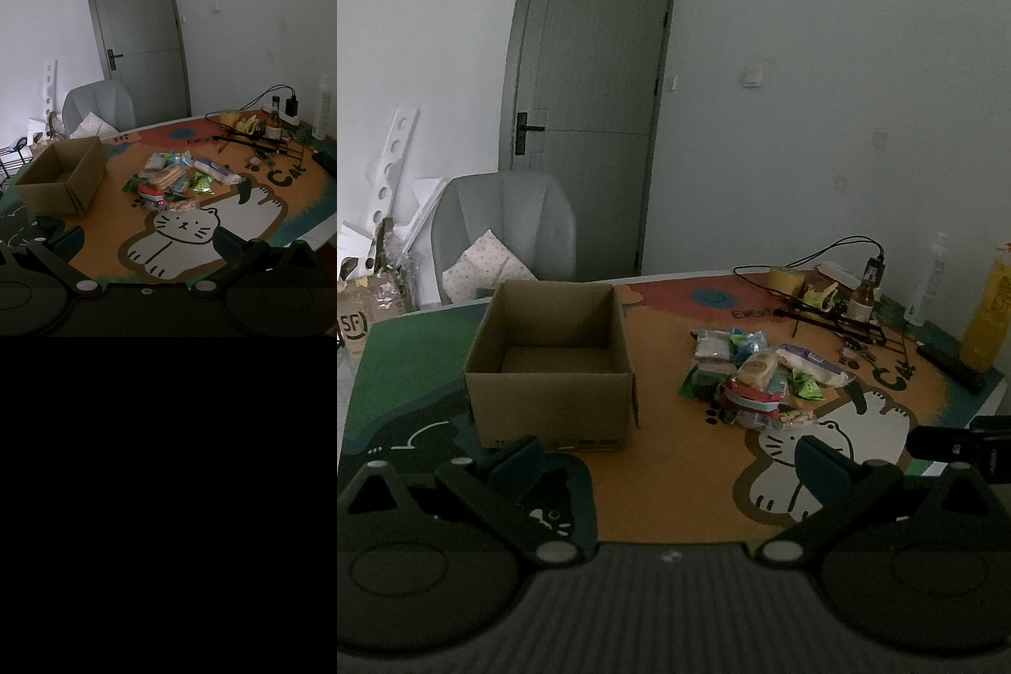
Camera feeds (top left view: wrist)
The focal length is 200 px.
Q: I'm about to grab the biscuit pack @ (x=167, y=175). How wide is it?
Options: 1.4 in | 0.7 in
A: 1.4 in
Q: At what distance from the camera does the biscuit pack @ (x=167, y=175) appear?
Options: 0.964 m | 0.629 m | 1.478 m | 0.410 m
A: 0.410 m
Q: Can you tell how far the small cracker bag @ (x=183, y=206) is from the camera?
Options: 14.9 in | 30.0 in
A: 14.9 in
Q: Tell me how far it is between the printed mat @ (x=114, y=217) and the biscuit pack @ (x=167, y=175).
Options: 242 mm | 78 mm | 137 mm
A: 137 mm
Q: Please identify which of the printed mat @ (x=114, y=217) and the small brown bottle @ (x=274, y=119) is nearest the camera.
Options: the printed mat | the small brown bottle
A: the printed mat
